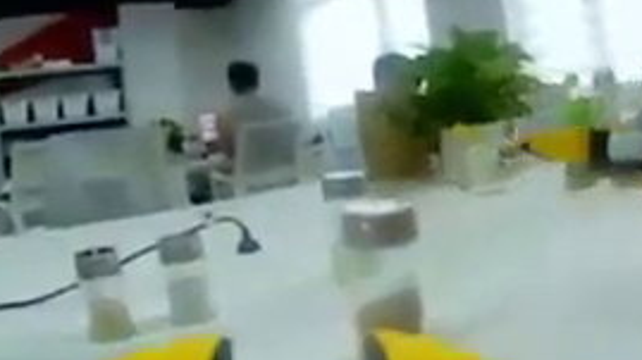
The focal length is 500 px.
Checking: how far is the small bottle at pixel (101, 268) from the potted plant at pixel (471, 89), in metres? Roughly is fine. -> Approximately 0.93 m.
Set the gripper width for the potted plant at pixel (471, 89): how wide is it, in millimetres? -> Approximately 260 mm.
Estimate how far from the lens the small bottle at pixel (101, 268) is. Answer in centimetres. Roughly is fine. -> Approximately 43 cm.
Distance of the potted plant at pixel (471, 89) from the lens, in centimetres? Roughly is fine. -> Approximately 112 cm.
